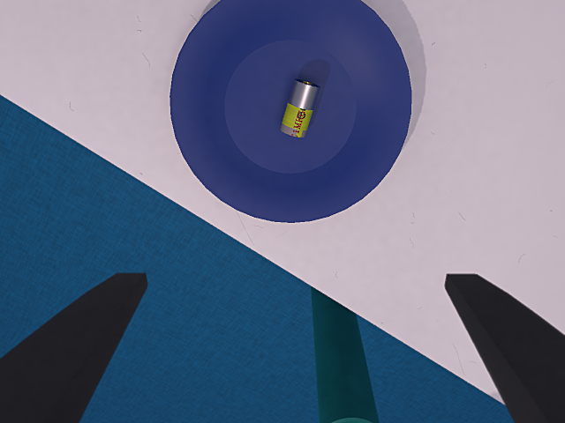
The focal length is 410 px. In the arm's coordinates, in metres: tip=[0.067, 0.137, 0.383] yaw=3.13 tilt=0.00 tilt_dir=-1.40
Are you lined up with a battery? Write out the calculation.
Battery: pixel (299, 107)
Where the gripper would land: (294, 98)
Offset right in the picture ≈ 0.005 m
Offset up in the picture ≈ -0.008 m
Picture right, in the arm's axes = (cos(yaw), sin(yaw)) = (cos(3.13), sin(3.13)) = (-1.000, 0.012)
Picture up, in the arm's axes = (-sin(yaw), cos(yaw)) = (-0.012, -1.000)
Move = offset right × picture right + offset up × picture up = 0.005 × (-1.000, 0.012) + (-0.008) × (-0.012, -1.000) = (-0.005, 0.008) m
Goal = tip + move = (0.067, 0.137) + (-0.005, 0.008) = (0.062, 0.145) m
Distance to move = √((-0.005)² + 0.008²) = 0.009 m
Lined up (within 0.02 m)? 0.009 < 0.02, so yes
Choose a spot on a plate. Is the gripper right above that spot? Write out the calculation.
Plate: pixel (253, 92)
Where the gripper would land: (294, 98)
Offset right in the picture ≈ -0.040 m
Offset up in the picture ≈ 0.003 m
Picture right, in the arm's axes = (cos(yaw), sin(yaw)) = (cos(3.13), sin(3.13)) = (-1.000, 0.012)
Picture up, in the arm's axes = (-sin(yaw), cos(yaw)) = (-0.012, -1.000)
Move = offset right × picture right + offset up × picture up = -0.040 × (-1.000, 0.012) + 0.003 × (-0.012, -1.000) = (0.040, -0.003) m
Goal = tip + move = (0.067, 0.137) + (0.040, -0.003) = (0.107, 0.134) m
Distance to move = √(0.040² + (-0.003)²) = 0.040 m
Lined up (within 0.02 m)? 0.040 ≥ 0.02, so no
